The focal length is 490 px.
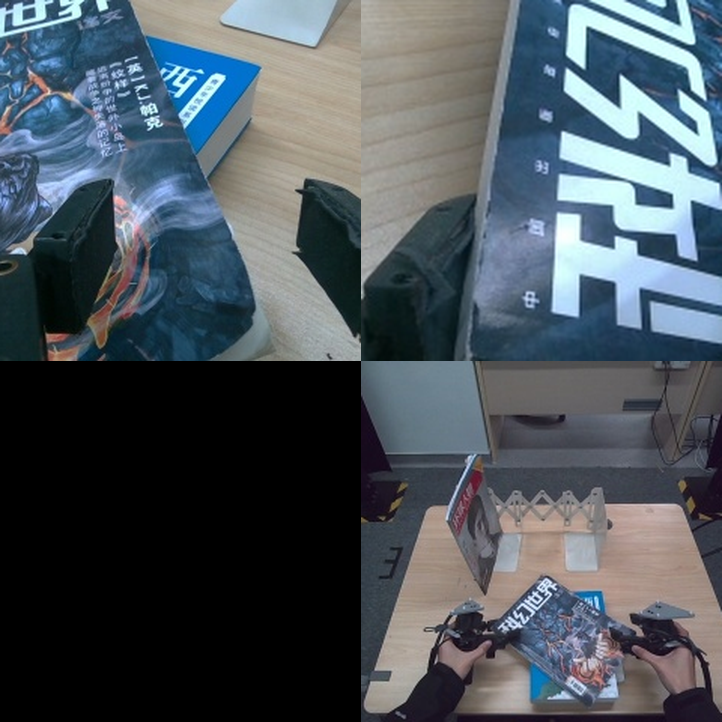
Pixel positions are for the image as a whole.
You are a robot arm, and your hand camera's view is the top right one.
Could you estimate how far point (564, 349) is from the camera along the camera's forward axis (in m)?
0.06

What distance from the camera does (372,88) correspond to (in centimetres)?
15.5

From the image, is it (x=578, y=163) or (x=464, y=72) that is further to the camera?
(x=464, y=72)

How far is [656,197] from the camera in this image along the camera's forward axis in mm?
86

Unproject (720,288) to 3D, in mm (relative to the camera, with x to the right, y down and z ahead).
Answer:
(31, 18, 79)

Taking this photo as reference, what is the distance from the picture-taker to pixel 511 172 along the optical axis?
0.254 ft

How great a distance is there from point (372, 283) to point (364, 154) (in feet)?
0.27

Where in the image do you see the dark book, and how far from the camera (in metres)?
[691, 157], 0.097 metres

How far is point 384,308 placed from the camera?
0.211 feet

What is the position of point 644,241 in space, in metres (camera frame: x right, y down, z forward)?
(0.017, 0.010, 0.079)

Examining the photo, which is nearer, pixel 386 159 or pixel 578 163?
pixel 578 163

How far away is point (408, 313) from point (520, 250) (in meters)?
0.02

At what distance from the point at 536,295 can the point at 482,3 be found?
15.9cm

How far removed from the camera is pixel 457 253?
0.248ft

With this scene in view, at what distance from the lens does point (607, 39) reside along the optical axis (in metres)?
0.11

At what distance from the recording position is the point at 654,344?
6.8cm

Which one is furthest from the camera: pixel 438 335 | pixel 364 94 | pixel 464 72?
pixel 464 72

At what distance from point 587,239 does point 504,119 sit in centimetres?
2.5
